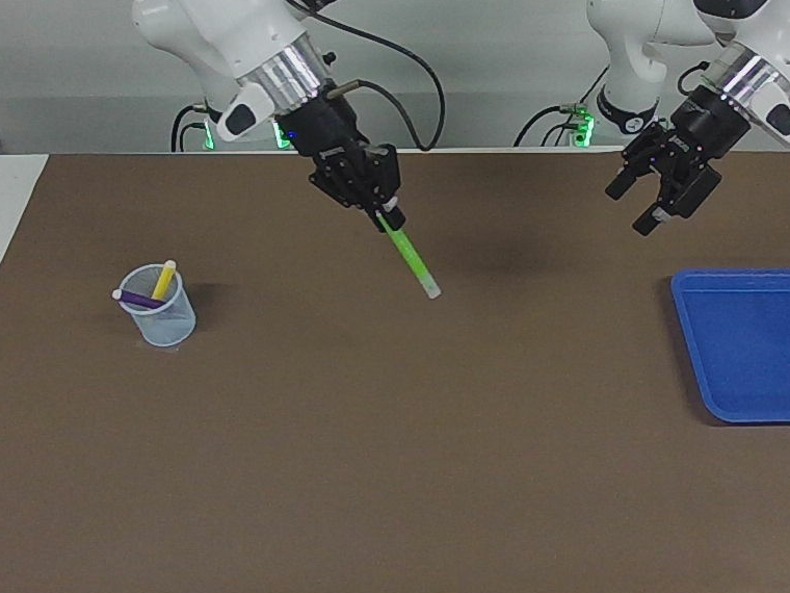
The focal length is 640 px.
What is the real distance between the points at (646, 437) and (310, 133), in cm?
63.2
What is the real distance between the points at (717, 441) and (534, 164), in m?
0.59
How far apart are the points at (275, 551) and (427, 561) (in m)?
0.20
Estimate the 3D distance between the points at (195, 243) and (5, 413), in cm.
37.3
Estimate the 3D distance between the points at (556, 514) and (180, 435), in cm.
53.6
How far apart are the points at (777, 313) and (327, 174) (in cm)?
77.8
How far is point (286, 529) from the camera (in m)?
0.84
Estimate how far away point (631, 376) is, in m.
0.97
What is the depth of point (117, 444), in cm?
89.8
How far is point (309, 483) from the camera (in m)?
0.87
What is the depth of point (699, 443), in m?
0.91
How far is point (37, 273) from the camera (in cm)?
105.9
